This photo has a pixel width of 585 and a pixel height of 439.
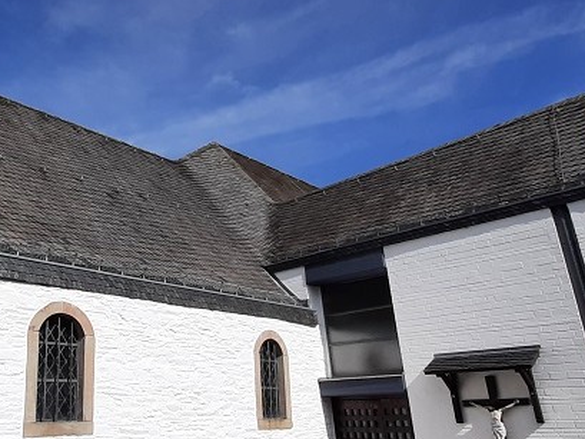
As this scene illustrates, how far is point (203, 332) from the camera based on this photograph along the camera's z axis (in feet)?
34.5

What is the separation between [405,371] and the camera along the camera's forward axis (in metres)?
12.0

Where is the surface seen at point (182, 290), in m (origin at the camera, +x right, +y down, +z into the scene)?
(-1.98, 1.25, 10.27)

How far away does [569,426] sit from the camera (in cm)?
1037

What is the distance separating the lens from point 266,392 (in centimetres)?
1184

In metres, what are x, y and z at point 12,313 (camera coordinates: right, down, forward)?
(-3.80, 1.31, 7.45)

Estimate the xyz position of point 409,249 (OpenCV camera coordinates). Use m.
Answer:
(2.08, 0.55, 12.42)

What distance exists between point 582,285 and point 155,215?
7586mm

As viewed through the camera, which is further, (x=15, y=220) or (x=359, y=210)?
(x=359, y=210)

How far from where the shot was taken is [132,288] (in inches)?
367

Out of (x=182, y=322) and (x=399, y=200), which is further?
(x=399, y=200)

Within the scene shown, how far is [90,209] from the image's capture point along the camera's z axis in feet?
35.0

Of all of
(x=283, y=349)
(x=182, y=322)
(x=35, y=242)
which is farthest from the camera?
(x=283, y=349)

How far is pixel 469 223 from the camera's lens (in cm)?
1187

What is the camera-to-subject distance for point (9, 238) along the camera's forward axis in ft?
26.0

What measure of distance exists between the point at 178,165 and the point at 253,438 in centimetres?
870

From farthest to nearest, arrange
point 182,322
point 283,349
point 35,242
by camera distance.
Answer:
1. point 283,349
2. point 182,322
3. point 35,242

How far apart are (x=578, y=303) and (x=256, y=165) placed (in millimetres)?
10887

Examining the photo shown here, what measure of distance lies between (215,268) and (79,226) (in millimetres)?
3215

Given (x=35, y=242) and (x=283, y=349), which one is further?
(x=283, y=349)

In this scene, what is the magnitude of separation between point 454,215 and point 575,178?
6.43 ft

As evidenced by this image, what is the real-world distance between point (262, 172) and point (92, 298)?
36.3 feet

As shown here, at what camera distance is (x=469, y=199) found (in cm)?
1215
